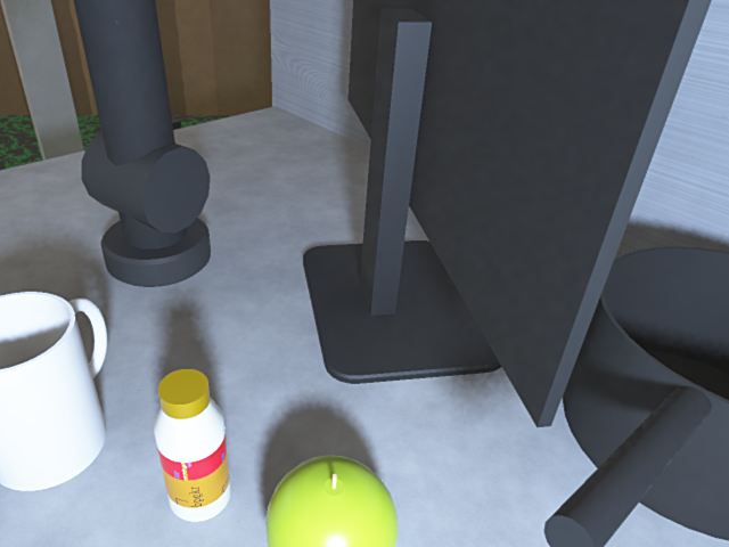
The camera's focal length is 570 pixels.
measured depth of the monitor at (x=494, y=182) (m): 0.339
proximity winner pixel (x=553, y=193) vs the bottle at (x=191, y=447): pixel (x=553, y=193)
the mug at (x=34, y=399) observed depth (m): 0.349
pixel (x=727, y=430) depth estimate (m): 0.362
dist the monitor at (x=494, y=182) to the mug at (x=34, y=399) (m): 0.316
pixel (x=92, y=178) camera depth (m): 0.559
